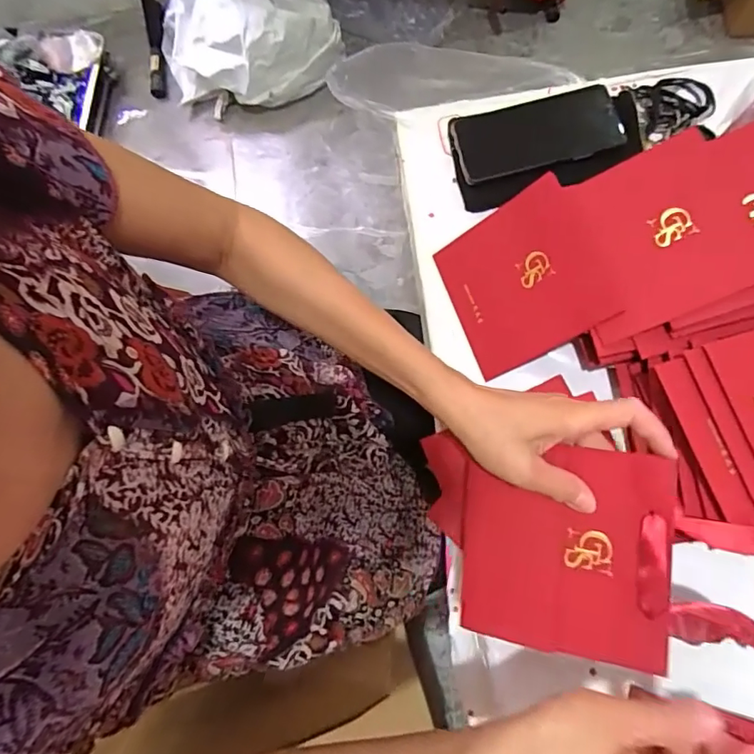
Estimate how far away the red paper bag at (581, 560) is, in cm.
36.2
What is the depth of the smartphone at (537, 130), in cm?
53.2
